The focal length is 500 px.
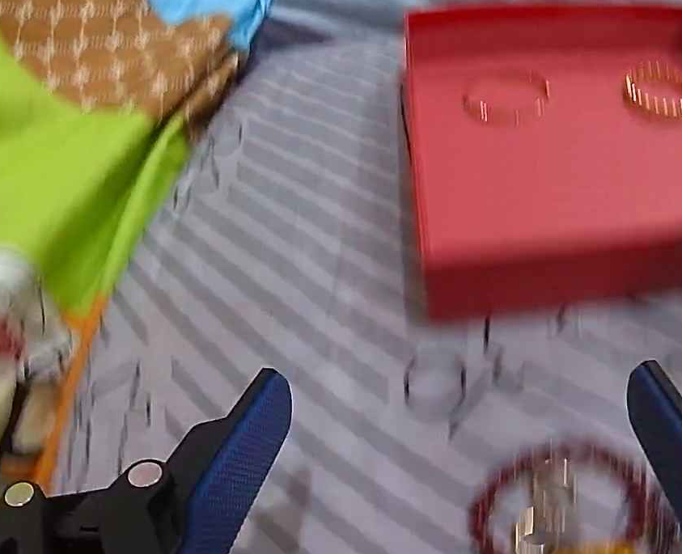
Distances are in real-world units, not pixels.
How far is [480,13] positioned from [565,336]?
25.4cm

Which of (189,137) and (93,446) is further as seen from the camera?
(189,137)

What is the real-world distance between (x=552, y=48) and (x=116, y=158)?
0.334 meters

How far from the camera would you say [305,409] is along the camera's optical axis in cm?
20.6

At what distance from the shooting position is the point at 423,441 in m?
0.187

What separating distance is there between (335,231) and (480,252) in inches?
4.20

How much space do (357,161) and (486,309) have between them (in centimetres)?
13.7

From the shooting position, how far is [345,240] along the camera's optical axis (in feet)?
0.855

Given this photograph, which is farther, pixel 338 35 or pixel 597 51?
pixel 338 35

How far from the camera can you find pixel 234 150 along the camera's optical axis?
334 mm

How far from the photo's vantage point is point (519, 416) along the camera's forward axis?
182 mm

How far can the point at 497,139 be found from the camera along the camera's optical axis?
0.284m

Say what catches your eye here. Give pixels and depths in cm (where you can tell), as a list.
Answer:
- dark red bead bracelet (565,503)
- thin gold bangle (505,96)
- ridged gold bangle (662,92)
- red tray (632,265): 17.7 cm

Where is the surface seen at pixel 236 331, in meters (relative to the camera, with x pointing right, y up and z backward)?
(-0.051, -0.027, -0.238)

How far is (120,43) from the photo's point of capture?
370 mm

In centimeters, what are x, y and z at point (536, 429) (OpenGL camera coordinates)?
(7.3, -6.1, -17.7)

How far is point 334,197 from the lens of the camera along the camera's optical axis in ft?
0.926

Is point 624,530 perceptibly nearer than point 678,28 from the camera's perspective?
Yes
